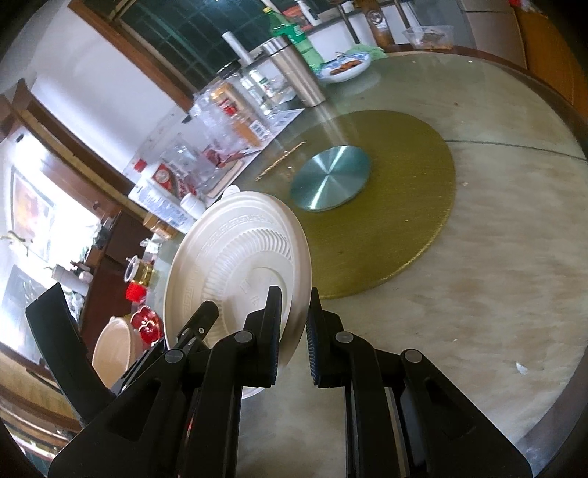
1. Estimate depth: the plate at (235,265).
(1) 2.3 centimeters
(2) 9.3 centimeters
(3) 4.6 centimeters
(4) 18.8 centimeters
(4) 18.8 centimeters
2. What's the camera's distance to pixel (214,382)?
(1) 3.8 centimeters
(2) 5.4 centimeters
(2) 5.4 centimeters
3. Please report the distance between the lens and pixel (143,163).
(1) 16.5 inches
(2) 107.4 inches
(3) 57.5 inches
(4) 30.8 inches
(1) 16.5 inches
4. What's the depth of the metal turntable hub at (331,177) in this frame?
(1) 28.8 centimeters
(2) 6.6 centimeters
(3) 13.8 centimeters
(1) 28.8 centimeters
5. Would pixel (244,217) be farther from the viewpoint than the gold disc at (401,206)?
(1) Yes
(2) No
(2) No
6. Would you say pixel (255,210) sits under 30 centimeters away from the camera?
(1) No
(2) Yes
(2) Yes
